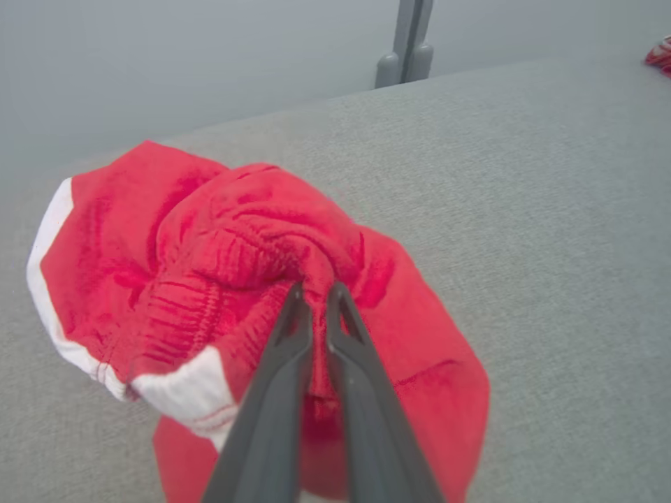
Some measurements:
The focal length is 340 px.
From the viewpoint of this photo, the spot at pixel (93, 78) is 49cm away.
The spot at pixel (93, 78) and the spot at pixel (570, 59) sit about 64cm from each other.
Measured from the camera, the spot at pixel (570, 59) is 39cm away.
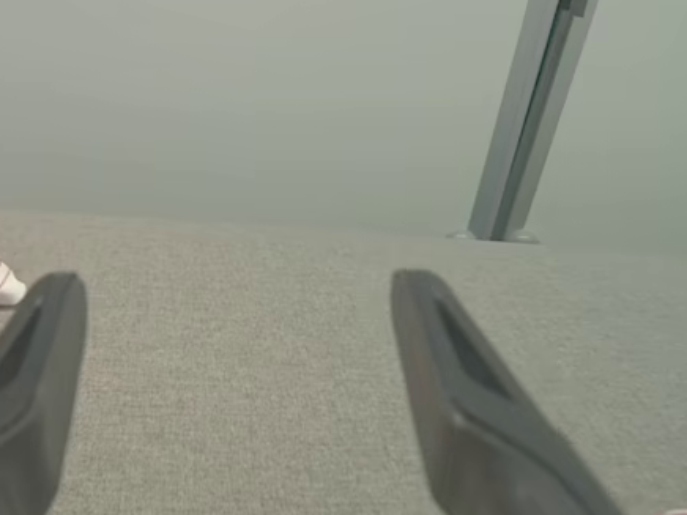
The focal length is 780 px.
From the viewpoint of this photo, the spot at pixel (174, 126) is 74cm away.
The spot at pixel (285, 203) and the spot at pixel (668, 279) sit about 40cm from each other.
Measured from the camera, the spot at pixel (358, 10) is 71cm away.
